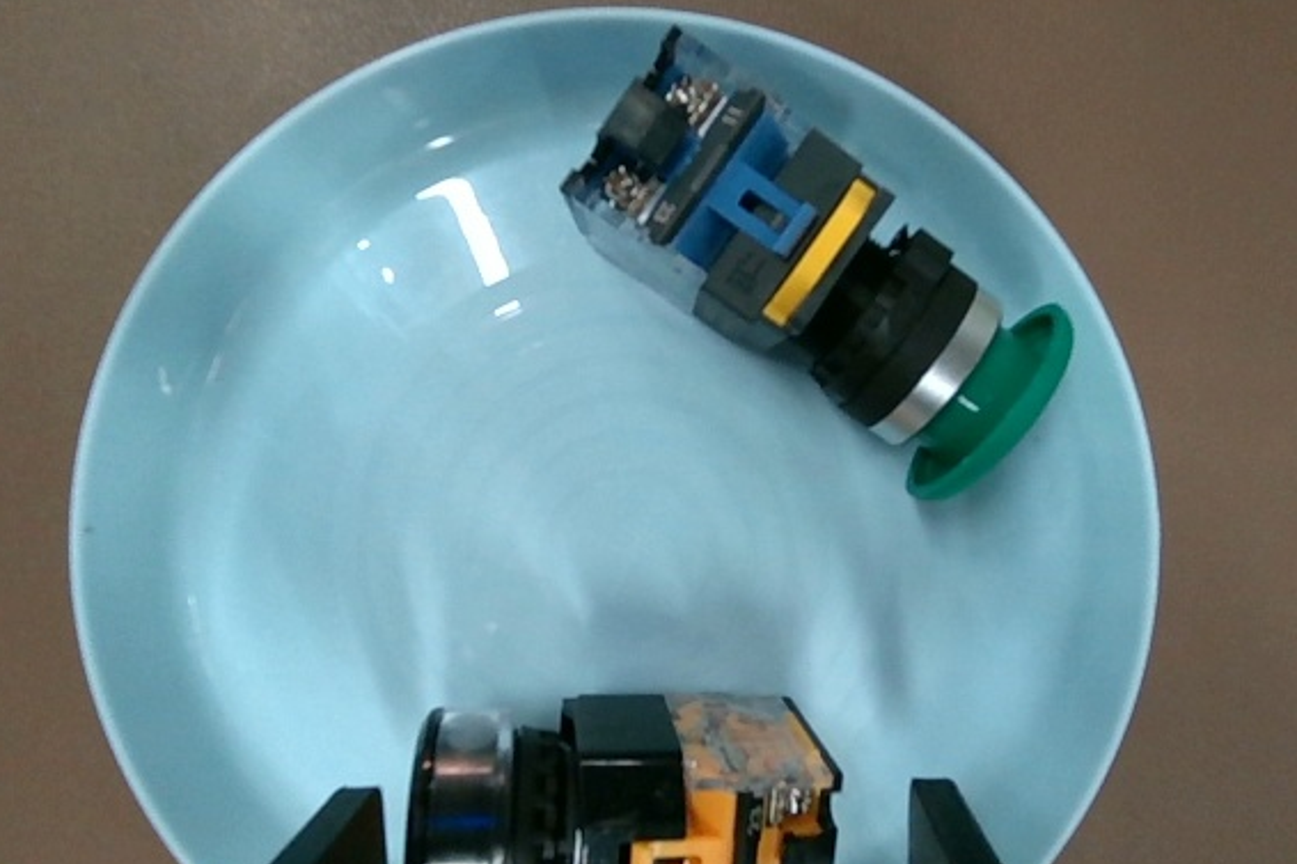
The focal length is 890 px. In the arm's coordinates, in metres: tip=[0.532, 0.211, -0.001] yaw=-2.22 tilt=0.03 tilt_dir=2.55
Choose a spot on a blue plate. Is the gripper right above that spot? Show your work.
Blue plate: at (246, 503)
Where the gripper would land: (652, 801)
Gap right in the picture: about -0.076 m
Gap up in the picture: about 0.057 m
Picture right, in the arm's axes = (cos(yaw), sin(yaw)) = (cos(-2.22), sin(-2.22)) = (-0.605, -0.797)
Picture up, in the arm's axes = (-sin(yaw), cos(yaw)) = (0.797, -0.605)
Move = gap right * picture right + gap up * picture up = -0.076 * (-0.605, -0.797) + 0.057 * (0.797, -0.605) = (0.091, 0.026) m
Goal = tip + move = (0.532, 0.211) + (0.091, 0.026) = (0.623, 0.237) m
Distance to move = sqrt(0.091^2 + 0.026^2) = 0.095 m
Lined up (within 0.02 m)? 0.095 >= 0.02, so no
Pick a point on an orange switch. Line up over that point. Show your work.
Orange switch: at (622, 826)
Where the gripper would land: (652, 801)
Gap right in the picture: about -0.004 m
Gap up in the picture: about 0.010 m, ignoring height (the point only appears below the landing spot because of the viewpoint)
Picture right, in the arm's axes = (cos(yaw), sin(yaw)) = (cos(-2.22), sin(-2.22)) = (-0.605, -0.797)
Picture up, in the arm's axes = (-sin(yaw), cos(yaw)) = (0.797, -0.605)
Move = gap right * picture right + gap up * picture up = -0.004 * (-0.605, -0.797) + 0.010 * (0.797, -0.605) = (0.010, -0.003) m
Goal = tip + move = (0.532, 0.211) + (0.010, -0.003) = (0.542, 0.208) m
Distance to move = sqrt(0.010^2 + (-0.003)^2) = 0.010 m
Lined up before moving (within 0.02 m)? 0.010 < 0.02, so yes
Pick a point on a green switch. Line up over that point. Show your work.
Green switch: at (816, 276)
Where the gripper would land: (652, 801)
Gap right in the picture: about 0.028 m
Gap up in the picture: about 0.093 m
Picture right, in the arm's axes = (cos(yaw), sin(yaw)) = (cos(-2.22), sin(-2.22)) = (-0.605, -0.797)
Picture up, in the arm's axes = (-sin(yaw), cos(yaw)) = (0.797, -0.605)
Move = gap right * picture right + gap up * picture up = 0.028 * (-0.605, -0.797) + 0.093 * (0.797, -0.605) = (0.057, -0.079) m
Goal = tip + move = (0.532, 0.211) + (0.057, -0.079) = (0.589, 0.132) m
Distance to move = sqrt(0.057^2 + (-0.079)^2) = 0.097 m
Lined up before moving (within 0.02 m)? 0.097 >= 0.02, so no
